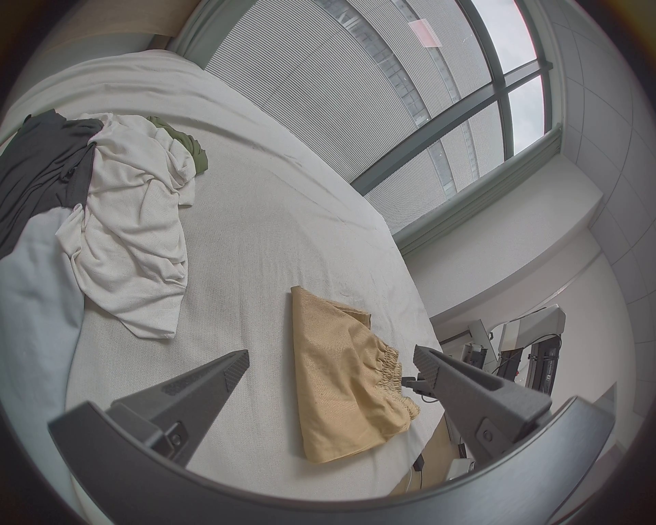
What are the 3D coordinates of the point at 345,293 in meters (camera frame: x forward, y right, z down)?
(0.407, 0.041, 0.072)

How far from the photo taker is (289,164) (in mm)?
551

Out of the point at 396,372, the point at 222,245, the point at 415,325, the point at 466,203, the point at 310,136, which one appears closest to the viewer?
the point at 222,245

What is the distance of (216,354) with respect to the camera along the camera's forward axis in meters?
0.158

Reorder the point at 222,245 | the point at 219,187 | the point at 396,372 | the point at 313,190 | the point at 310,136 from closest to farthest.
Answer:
the point at 222,245 → the point at 219,187 → the point at 396,372 → the point at 313,190 → the point at 310,136

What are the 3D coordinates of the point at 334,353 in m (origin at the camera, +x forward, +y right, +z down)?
(0.224, 0.009, 0.124)

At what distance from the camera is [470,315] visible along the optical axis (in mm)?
1754

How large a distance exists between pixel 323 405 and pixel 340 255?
1.219ft

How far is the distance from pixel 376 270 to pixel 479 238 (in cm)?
166.3

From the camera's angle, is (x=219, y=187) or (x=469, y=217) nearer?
(x=219, y=187)

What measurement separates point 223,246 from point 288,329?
0.156 metres

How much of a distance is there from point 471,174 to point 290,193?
182.7 centimetres

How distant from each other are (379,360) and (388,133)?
143.3cm

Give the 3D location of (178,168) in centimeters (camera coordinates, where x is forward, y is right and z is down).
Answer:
(18.2, -20.8, -13.2)

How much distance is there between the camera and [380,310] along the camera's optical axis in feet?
1.611

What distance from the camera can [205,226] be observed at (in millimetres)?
222

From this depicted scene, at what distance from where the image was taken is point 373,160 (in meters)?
1.268

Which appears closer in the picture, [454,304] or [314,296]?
[314,296]

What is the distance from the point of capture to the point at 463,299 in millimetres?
1469

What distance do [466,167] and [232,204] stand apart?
188.2cm

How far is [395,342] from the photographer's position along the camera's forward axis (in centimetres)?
46.3

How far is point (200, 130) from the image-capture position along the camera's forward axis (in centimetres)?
29.2

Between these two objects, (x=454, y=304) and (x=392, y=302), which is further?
(x=454, y=304)
